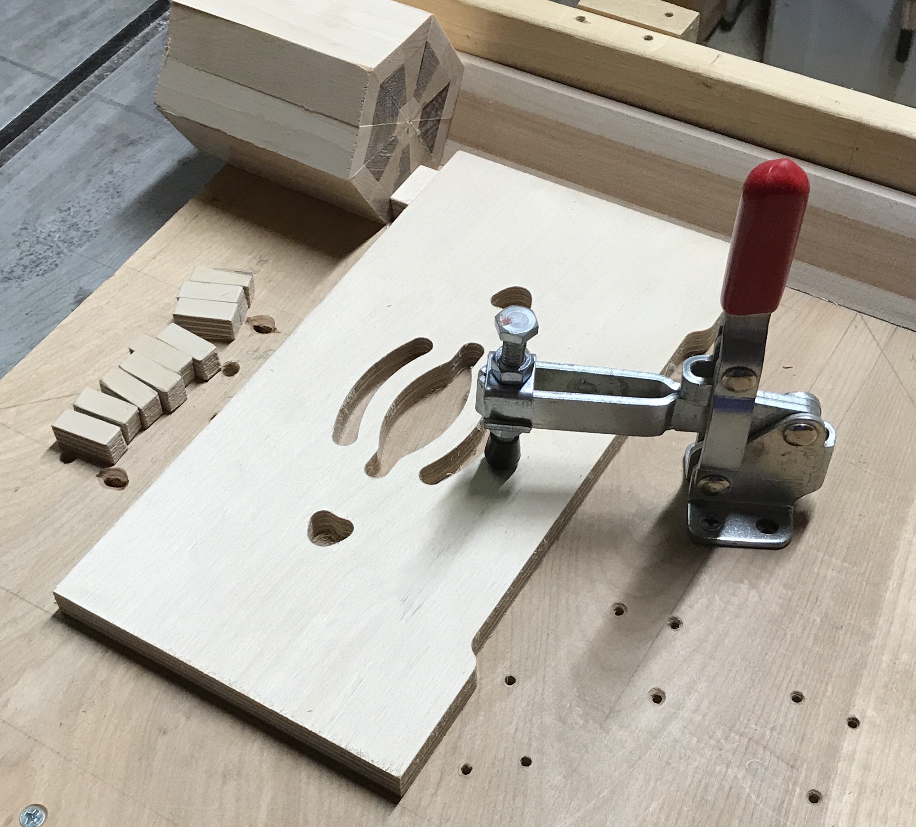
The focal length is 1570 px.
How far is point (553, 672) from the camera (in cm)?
57.0
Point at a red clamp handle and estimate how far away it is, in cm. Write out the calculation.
Pixel: (764, 236)
Edge pixels: (744, 315), (786, 158)
Size in the image = √((786 - 744)² + (315 - 158)²) = 163 px
True size ≈ 5.3 cm
Distance = focal length · true size / size in the image = 1570 · 5.3 / 163 = 51.0 cm
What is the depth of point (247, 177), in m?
0.77
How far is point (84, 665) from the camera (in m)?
0.58
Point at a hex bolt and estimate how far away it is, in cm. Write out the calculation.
Pixel: (515, 334)
Edge pixels: (508, 370), (519, 306)
Size in the image = √((519 - 508)² + (370 - 306)²) = 65 px
True size ≈ 2.3 cm
Distance = focal length · true size / size in the image = 1570 · 2.3 / 65 = 55.6 cm
